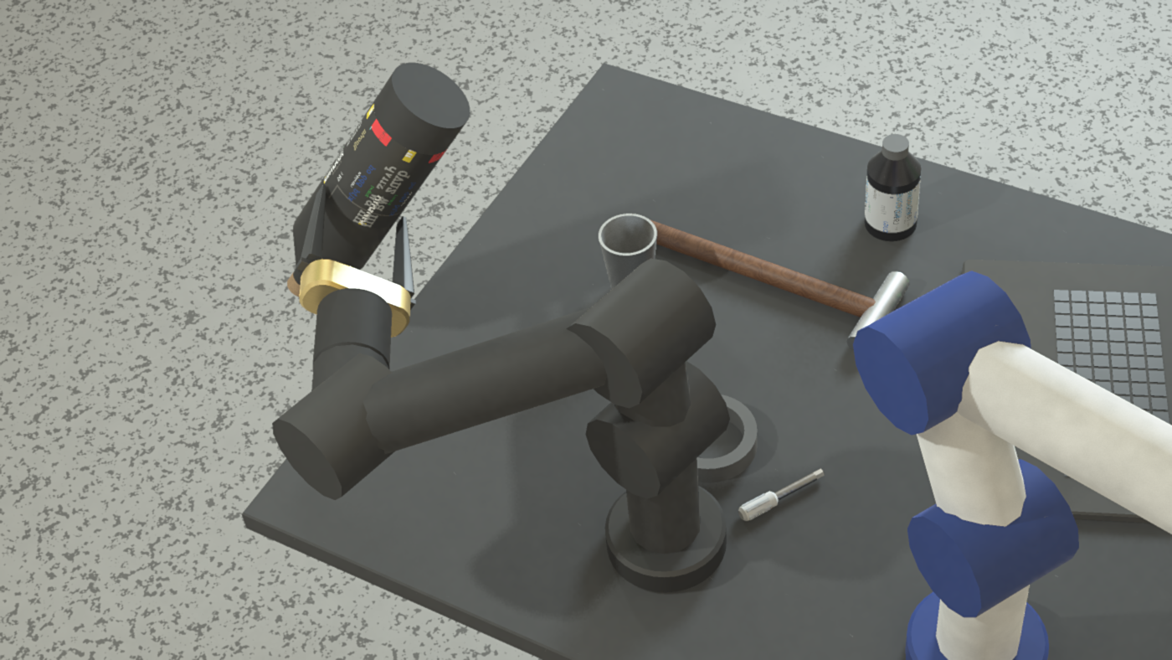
the bottle near (384, 164) camera depth: 1.87 metres
the cup near (626, 244) range from camera: 2.14 metres
the screwdriver near (773, 497) range from camera: 1.93 metres
the screwdriver near (773, 497) ↔ the bottle near (384, 164) distance: 0.53 metres
the surface at (1161, 343) distance from viewpoint: 2.03 metres
